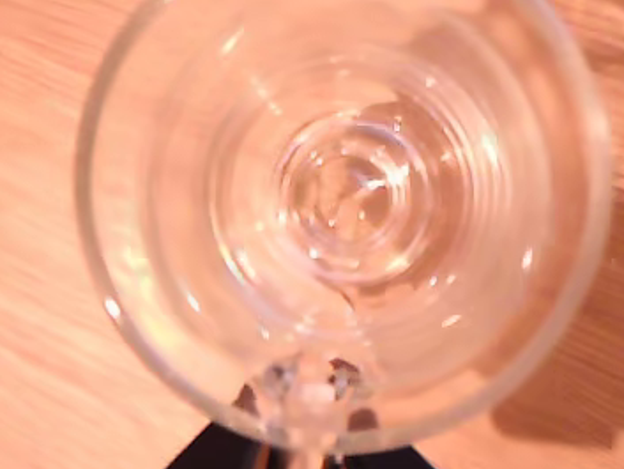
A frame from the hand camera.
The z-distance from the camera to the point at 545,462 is 207 mm.
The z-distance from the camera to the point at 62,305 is 231 mm.
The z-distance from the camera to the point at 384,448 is 105 mm.
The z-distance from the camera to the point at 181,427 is 227 mm.
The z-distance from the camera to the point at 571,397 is 205 mm.
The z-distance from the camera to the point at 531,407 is 207 mm.
